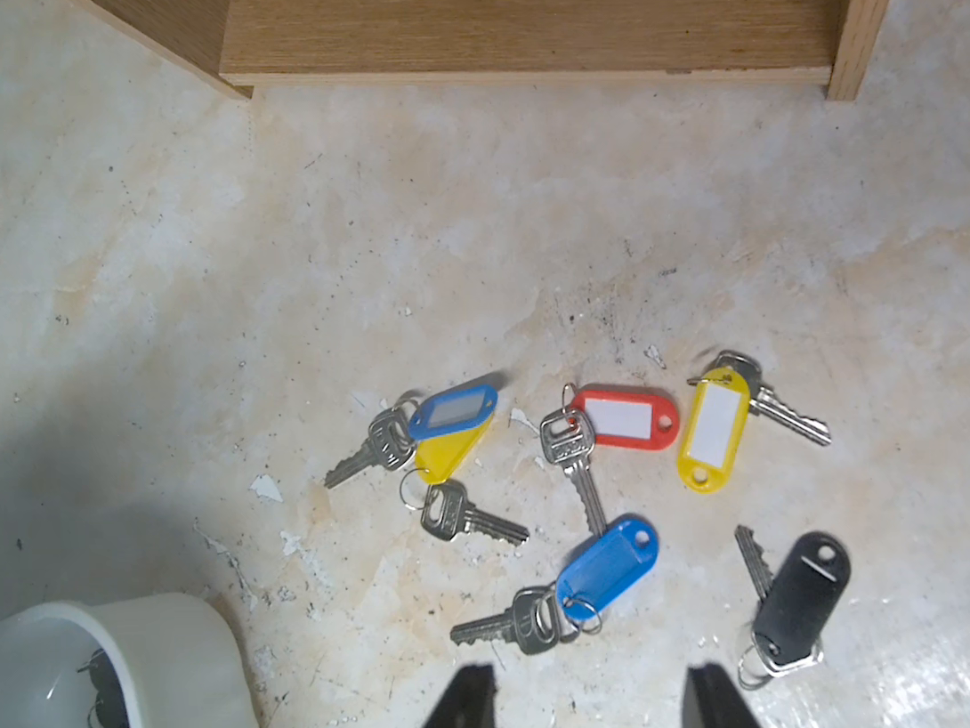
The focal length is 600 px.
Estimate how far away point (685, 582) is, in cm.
24.7
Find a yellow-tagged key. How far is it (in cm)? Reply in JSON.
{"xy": [725, 395], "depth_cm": 24.5}
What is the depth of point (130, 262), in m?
0.35
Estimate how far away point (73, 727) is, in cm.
32.0
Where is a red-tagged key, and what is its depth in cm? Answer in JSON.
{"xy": [636, 421], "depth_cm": 25.6}
